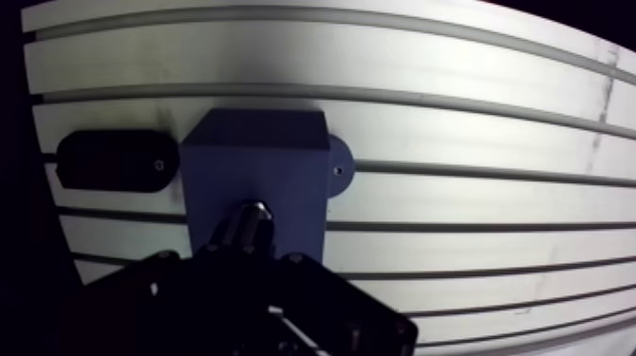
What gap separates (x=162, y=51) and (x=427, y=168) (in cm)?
20.2

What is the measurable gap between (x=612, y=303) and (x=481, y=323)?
225mm

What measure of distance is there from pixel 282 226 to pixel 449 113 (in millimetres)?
138

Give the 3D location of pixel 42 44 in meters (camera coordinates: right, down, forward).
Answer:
(-0.203, -0.101, 0.198)

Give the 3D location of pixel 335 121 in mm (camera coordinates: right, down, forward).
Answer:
(11, -37, 237)

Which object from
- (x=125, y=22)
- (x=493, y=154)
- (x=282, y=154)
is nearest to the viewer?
(x=282, y=154)

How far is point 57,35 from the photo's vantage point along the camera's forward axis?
204mm

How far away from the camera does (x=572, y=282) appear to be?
0.319 m

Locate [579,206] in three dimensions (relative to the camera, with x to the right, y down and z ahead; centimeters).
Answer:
(24.4, 2.5, 27.4)

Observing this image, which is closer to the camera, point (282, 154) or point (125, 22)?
point (282, 154)

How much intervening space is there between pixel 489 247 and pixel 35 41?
41.1 cm

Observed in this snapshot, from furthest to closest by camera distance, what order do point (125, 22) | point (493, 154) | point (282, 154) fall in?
point (493, 154)
point (125, 22)
point (282, 154)

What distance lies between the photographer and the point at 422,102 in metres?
0.238

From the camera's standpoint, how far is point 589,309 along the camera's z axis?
0.346 meters

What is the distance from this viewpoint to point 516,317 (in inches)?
13.19

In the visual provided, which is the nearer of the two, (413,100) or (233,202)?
(233,202)

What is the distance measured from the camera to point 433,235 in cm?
28.0

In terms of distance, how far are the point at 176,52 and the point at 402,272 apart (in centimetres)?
24.8

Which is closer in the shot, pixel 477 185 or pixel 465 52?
pixel 465 52

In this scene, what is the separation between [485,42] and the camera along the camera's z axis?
8.60 inches

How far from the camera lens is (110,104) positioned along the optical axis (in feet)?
0.734

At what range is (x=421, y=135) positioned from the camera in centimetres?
24.2

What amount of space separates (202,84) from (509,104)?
0.720 feet
